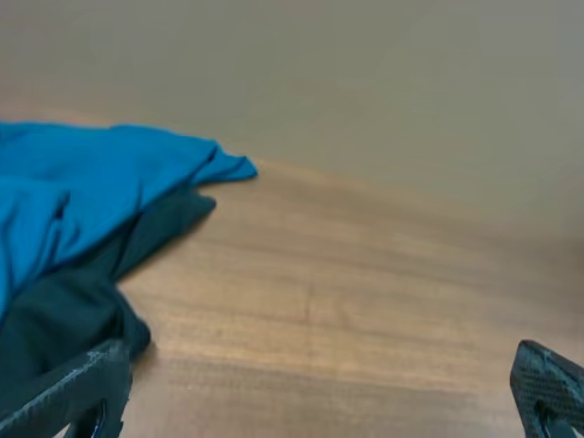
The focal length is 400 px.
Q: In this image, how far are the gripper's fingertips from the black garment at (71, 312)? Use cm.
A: 21.4 cm
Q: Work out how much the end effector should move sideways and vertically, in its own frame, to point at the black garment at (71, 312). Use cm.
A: left 15.5 cm, down 8.5 cm
